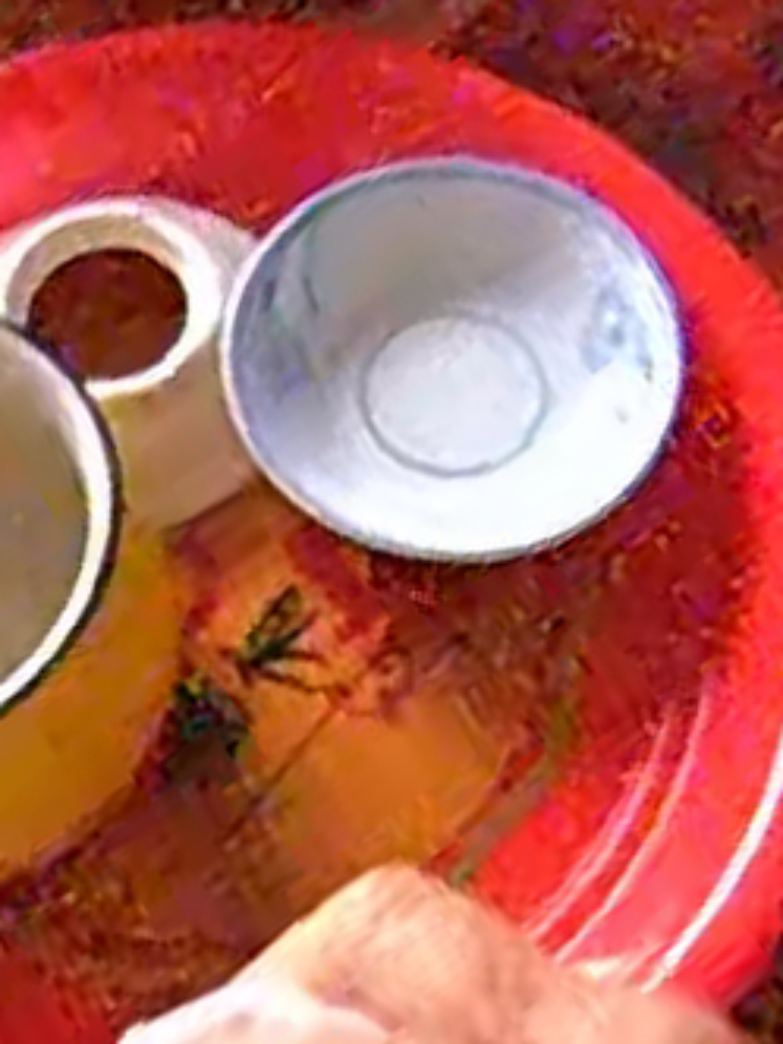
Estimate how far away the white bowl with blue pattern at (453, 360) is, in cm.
48.4
